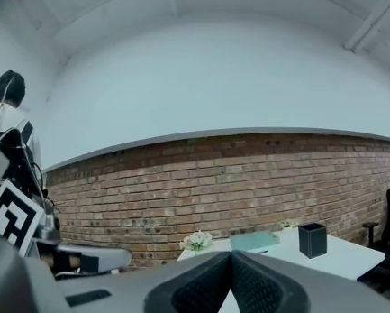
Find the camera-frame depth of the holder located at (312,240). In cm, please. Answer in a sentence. Measured from the camera, the holder located at (312,240) is 30.6 cm away.
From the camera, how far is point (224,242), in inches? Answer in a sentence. The distance from the camera to point (224,242) is 27.1 in.
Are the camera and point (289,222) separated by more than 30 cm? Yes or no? Yes
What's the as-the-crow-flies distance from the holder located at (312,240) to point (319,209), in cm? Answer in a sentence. Going straight from the holder located at (312,240) to point (319,209) covers 58.2 cm.
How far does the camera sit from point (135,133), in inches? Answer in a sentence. Measured from the camera, point (135,133) is 35.7 in away.
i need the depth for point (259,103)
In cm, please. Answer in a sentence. From the lens, point (259,103) is about 82.0 cm away.
